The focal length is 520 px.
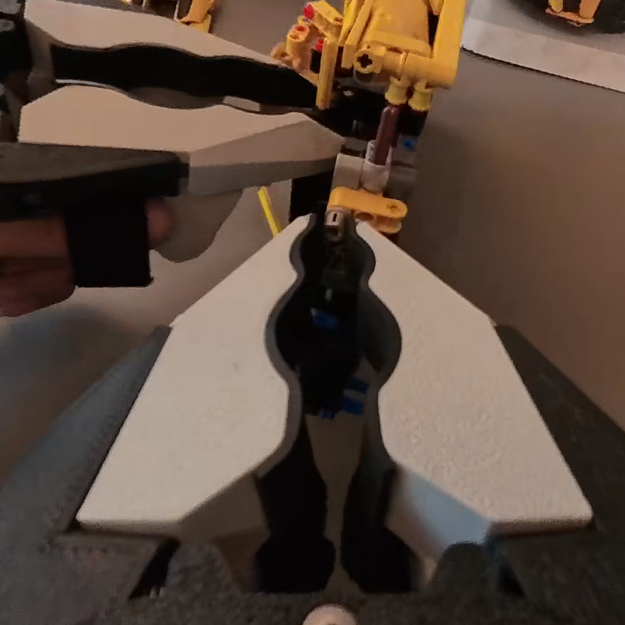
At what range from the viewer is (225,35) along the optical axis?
40.0cm

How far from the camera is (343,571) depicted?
0.18 metres

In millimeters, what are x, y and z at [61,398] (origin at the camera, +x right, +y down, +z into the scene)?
(-98, 32, 214)

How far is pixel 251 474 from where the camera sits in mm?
71

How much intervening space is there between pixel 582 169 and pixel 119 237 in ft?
0.97

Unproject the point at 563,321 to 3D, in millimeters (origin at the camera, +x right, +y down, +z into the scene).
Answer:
(124, 3, 249)

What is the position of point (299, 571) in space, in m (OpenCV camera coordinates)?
(-0.003, 0.085, 0.181)

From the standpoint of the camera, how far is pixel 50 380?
21.8cm

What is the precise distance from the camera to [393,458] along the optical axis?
72mm

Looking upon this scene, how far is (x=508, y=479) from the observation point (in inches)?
2.71

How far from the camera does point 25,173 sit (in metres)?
0.12

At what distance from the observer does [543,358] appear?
0.09 metres

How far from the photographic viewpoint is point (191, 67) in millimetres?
170
